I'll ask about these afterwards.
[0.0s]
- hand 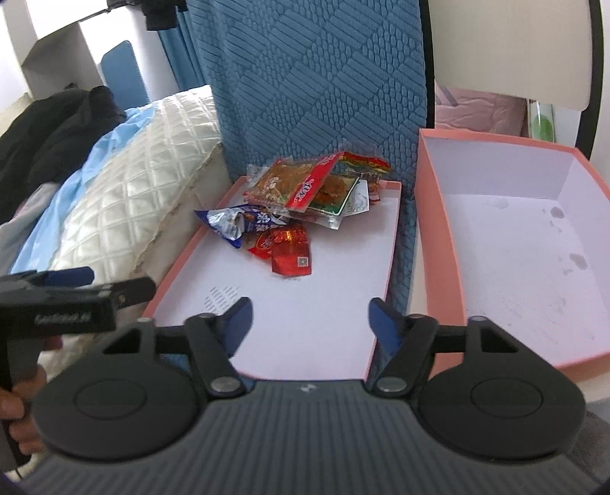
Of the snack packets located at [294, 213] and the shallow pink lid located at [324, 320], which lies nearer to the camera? the shallow pink lid
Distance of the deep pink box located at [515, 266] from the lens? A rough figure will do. 11 inches
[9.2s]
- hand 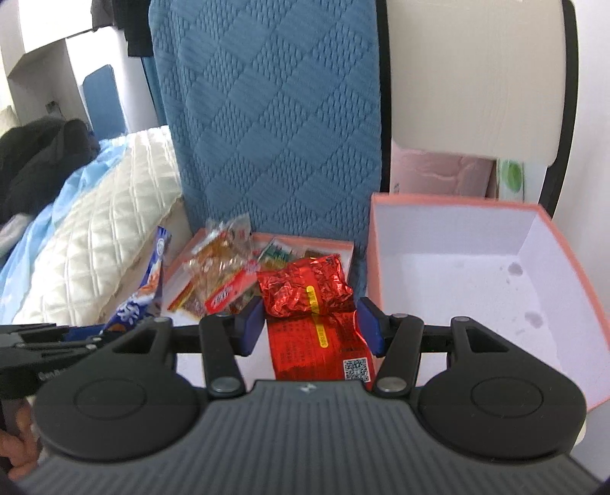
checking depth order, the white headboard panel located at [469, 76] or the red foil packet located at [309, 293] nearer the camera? the red foil packet
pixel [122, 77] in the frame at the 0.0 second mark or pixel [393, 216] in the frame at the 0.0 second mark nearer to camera pixel [393, 216] in the frame at the 0.0 second mark
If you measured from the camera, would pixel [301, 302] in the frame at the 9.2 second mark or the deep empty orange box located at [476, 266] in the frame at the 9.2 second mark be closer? pixel [301, 302] in the frame at the 9.2 second mark
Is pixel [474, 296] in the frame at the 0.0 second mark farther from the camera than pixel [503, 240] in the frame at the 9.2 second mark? no
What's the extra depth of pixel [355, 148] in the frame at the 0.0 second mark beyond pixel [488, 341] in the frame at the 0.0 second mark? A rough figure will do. 14 inches
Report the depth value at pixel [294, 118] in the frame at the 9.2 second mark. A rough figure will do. 14 inches
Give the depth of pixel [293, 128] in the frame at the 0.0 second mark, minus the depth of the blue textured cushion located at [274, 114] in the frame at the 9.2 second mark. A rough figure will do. 3 inches
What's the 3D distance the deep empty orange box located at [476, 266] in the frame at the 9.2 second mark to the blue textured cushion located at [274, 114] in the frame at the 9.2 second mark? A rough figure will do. 15 inches
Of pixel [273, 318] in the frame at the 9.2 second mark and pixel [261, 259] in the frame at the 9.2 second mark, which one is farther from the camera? pixel [261, 259] in the frame at the 9.2 second mark
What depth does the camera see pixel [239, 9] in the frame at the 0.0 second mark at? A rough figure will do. 12 inches
